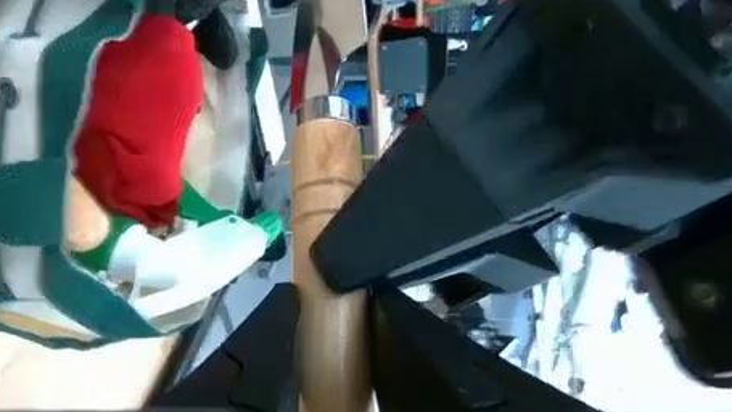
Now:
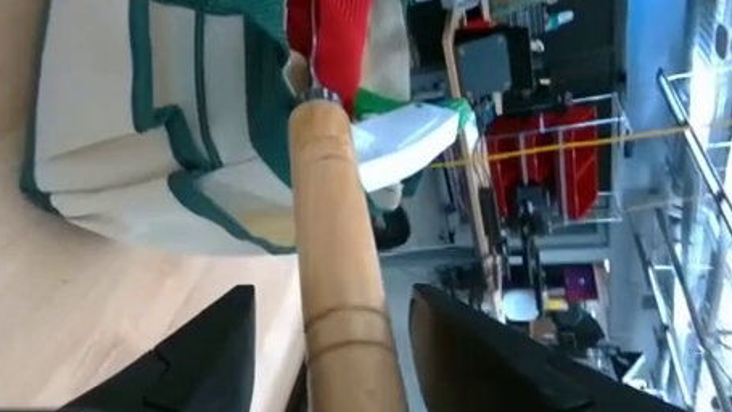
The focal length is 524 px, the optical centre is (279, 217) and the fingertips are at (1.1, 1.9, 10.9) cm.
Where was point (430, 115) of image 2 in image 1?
[245, 227]
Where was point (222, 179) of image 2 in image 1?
[16, 310]
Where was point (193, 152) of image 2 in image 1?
out of view
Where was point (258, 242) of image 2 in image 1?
[64, 342]
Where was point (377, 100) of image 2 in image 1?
[201, 206]
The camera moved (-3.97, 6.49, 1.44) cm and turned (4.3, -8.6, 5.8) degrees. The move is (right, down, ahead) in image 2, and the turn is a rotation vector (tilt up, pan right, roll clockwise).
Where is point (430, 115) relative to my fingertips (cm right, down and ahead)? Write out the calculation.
Match in image 1: (245, 227)
Lens distortion: small
Without the rotation = (245, 227) rotated by (-4.3, 8.6, -5.8) degrees = (327, 266)
Parallax in y = 266 - 115 = 151 px
Pixels from centre = 266 - 217 = 49 px
Depth = (focal length × move down - pixels from centre × move ahead) / parallax = (524 × 6.49 - 49 × 1.44) / 151 = (3400.76 - 70.56) / 151 = 3330.2 / 151 = 22.1 cm
Right of the camera = (x - centre x) × depth / focal length = (430 - 279) × 22.1 / 524 = 6.4 cm
Down from the camera = (y - centre y) × depth / focal length = (115 - 217) × 22.1 / 524 = -4.3 cm
Offset = (right, down, depth) - fingertips = (6.4, -4.3, 22.1) - (1.1, 1.9, 10.9) = (5.3, -6.2, 11.2) cm
Between the fingers? no
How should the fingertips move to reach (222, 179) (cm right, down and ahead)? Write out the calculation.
Match in image 1: (16, 310)
Lens distortion: small
Without the rotation = (16, 310) rotated by (-4.3, 8.6, -5.8) degrees = (116, 366)
Parallax in y = 366 - 179 = 187 px
Pixels from centre = 366 - 217 = 149 px
Depth = (focal length × move down - pixels from centre × move ahead) / parallax = (524 × 6.49 - 149 × 1.44) / 187 = (3400.76 - 214.56) / 187 = 3186.2 / 187 = 17.0 cm
Right of the camera = (x - centre x) × depth / focal length = (222 - 279) × 17.0 / 524 = -1.8 cm
Down from the camera = (y - centre y) × depth / focal length = (179 - 217) × 17.0 / 524 = -1.2 cm
Offset = (right, down, depth) - fingertips = (-1.8, -1.2, 17.0) - (1.1, 1.9, 10.9) = (-2.9, -3.1, 6.1) cm
Between the fingers? no
